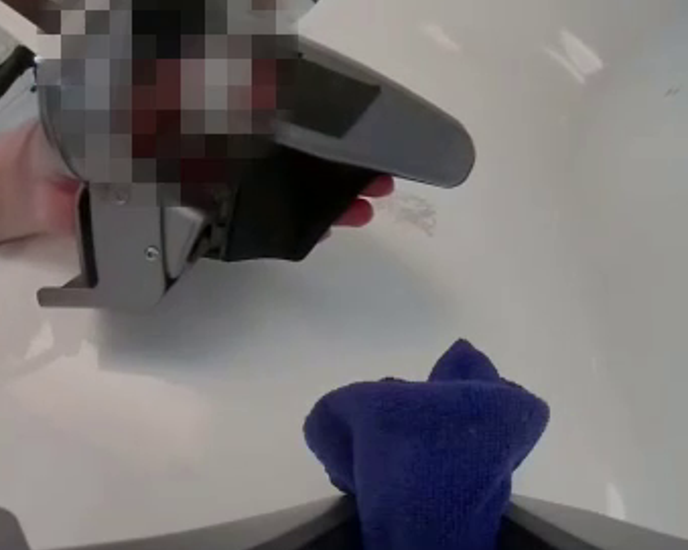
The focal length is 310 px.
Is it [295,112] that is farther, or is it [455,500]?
[295,112]

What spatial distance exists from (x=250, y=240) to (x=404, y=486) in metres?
0.121

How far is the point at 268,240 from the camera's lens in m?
0.148

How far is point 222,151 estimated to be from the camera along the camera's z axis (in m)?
0.107

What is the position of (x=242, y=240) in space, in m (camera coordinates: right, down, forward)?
(-0.046, -0.016, 0.145)

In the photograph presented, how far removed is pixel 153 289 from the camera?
0.127 m

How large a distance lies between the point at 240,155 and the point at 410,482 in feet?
0.376

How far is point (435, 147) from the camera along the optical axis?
0.109 m

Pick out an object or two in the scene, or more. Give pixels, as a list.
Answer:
- bunched dark-blue terry cloth [433,443]

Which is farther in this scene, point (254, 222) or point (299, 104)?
point (254, 222)

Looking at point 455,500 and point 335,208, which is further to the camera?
point 335,208

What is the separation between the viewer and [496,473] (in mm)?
56

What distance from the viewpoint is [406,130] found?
0.104m

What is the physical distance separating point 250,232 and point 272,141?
2.02 inches

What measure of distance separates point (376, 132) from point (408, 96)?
0.017 metres

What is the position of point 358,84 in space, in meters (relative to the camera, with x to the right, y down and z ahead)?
(0.002, -0.060, 0.093)

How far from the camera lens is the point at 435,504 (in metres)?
0.057

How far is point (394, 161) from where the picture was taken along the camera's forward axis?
10.8cm
